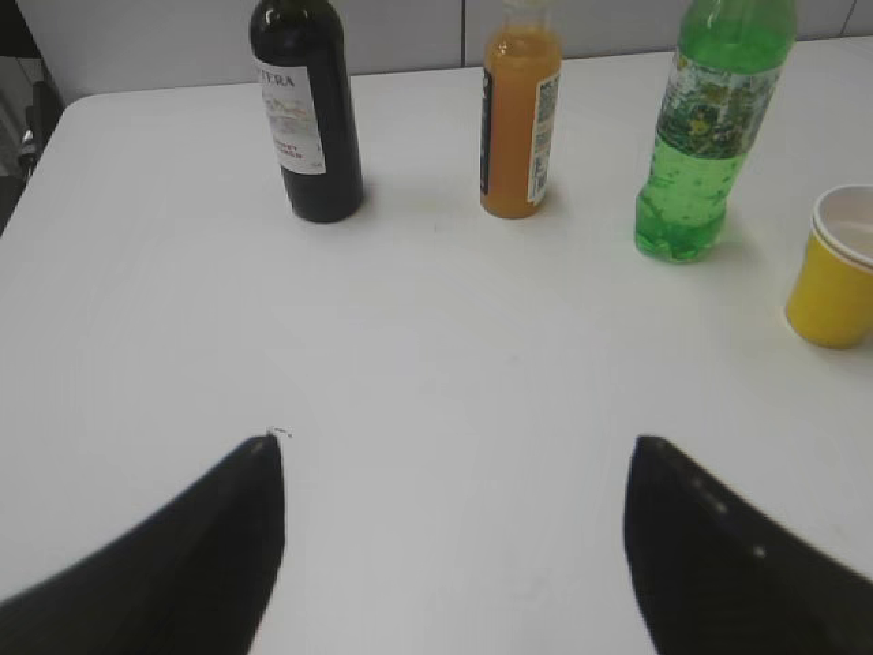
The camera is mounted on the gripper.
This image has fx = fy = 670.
Prompt: Work out how far left or right the paper cup is from the claw. Give it in mm. No need to be exact.
Response: 222 millimetres to the right

Prompt: Along the approach vector, what's the offset from the TCP to the paper cup? Give it in mm. No need to be exact.
Response: 268 millimetres

Prompt: How should I move — left/right, up/down — so the gripper aims at the bottle near <734, 41>? Give it in mm. No need to be exact.
Response: 146 millimetres to the right and 79 millimetres up

Prompt: fingertips to the bottle near <734, 41>, forward component along the tool axis only? Give it in mm. No need to be exact.
Response: 270 millimetres

